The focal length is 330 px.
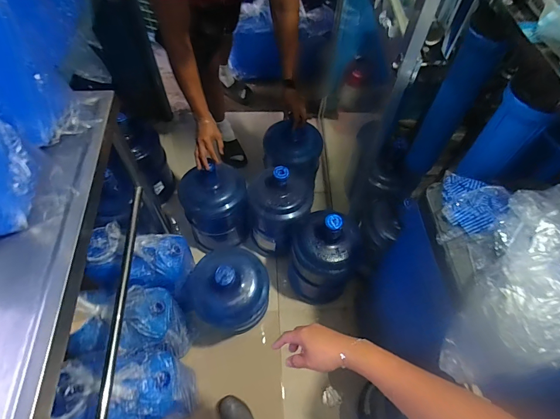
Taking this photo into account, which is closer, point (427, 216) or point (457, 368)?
point (457, 368)

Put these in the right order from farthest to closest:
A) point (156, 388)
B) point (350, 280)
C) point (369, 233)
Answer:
point (350, 280) > point (369, 233) > point (156, 388)

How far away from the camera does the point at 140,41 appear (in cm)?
156.2

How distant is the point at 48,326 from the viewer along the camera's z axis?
1.648 ft

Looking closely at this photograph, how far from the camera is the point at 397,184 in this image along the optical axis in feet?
4.489

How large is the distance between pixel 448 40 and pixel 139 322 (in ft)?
4.404

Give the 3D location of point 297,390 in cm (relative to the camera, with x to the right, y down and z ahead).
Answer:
(6.4, 67.0, 122.8)

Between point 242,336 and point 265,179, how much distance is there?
2.761ft

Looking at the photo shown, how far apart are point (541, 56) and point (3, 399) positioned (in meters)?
1.059

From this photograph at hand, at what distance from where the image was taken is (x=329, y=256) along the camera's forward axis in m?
1.127

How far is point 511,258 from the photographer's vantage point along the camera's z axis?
1.885 feet

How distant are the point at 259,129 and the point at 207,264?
1097 mm

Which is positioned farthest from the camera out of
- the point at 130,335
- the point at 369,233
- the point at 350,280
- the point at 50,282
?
the point at 350,280

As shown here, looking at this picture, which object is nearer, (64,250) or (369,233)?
(64,250)

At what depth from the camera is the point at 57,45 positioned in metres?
0.801

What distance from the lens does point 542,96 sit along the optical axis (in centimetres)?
67.3

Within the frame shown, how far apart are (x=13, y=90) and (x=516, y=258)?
0.923 meters

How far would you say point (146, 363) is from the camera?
90.4 centimetres

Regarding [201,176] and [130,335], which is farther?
[201,176]

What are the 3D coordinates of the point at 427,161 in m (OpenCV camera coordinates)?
(0.531, -0.171, 1.194)

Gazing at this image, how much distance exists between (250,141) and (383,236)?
3.318 ft

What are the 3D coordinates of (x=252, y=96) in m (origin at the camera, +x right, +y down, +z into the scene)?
(-0.175, -0.728, 2.135)

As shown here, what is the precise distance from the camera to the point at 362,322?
4.567 feet
